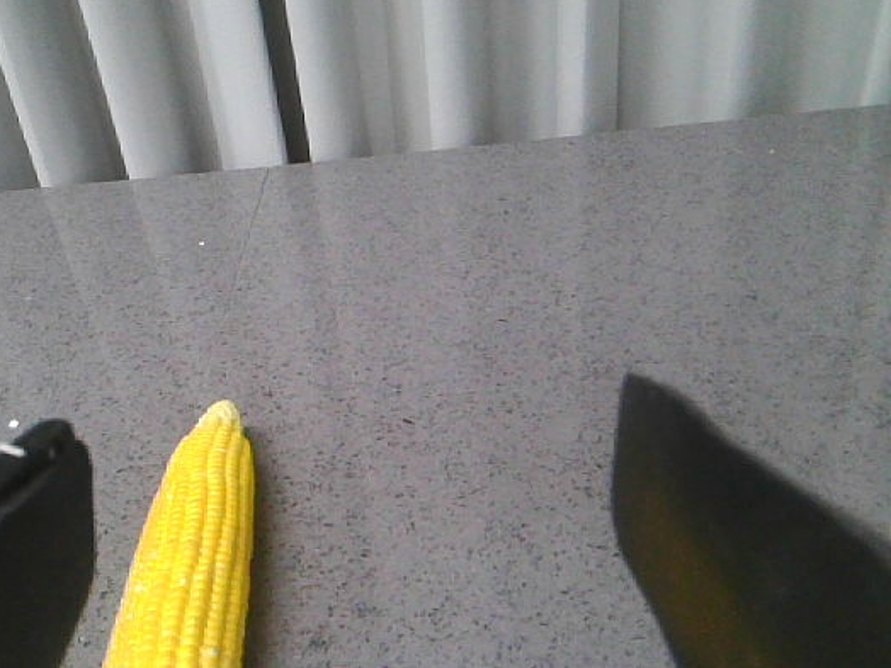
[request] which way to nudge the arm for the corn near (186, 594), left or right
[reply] Left
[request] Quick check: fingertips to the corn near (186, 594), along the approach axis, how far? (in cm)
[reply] Around 15.4 cm
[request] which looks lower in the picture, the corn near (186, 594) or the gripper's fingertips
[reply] The corn near (186, 594)
